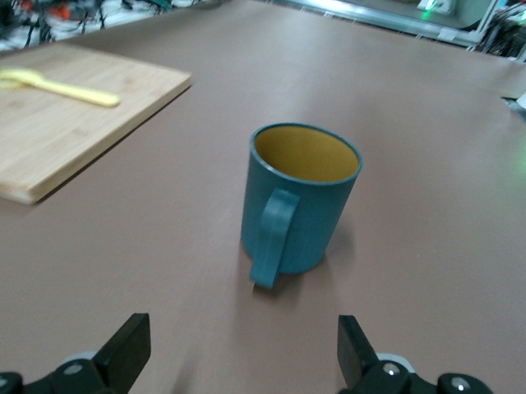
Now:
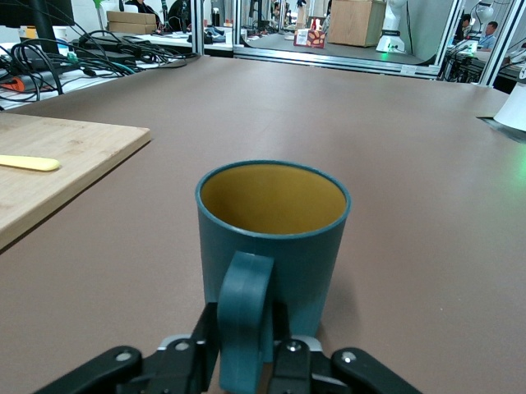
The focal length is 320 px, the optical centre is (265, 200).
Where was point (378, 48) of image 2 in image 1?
[420, 6]
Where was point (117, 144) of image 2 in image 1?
[164, 87]
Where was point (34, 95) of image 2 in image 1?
[80, 26]
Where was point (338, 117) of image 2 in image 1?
[364, 82]
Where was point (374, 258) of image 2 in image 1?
[374, 212]
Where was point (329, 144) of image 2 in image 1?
[352, 109]
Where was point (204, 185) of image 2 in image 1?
[256, 137]
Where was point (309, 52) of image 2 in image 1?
[346, 1]
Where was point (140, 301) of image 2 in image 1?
[191, 219]
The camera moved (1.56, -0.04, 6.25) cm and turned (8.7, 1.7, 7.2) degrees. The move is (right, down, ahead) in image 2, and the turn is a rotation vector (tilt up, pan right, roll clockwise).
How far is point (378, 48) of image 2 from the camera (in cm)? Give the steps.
In image 1: (420, 6)
Lens distortion: small
Without the rotation = (420, 6) rotated by (-8.7, -1.7, -7.2) degrees = (377, 54)
Parallax in y = 54 − 48 = 6 px, too small to triangulate
Depth by eye ≈ 217.7 cm
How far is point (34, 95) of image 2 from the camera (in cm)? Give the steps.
In image 1: (80, 26)
Lens distortion: small
Without the rotation = (80, 26) rotated by (-8.7, -1.7, -7.2) degrees = (62, 105)
Parallax in x = 62 − 34 = 28 px
Pixels from centre = 62 − 265 = -203 px
Depth = (focal length × move right − pixels from centre × move ahead) / parallax = (320 × 1.56 − (-203) × 6.25) / 28 = (499.2 − (-1268.75)) / 28 = 1767.95 / 28 = 63.1 cm
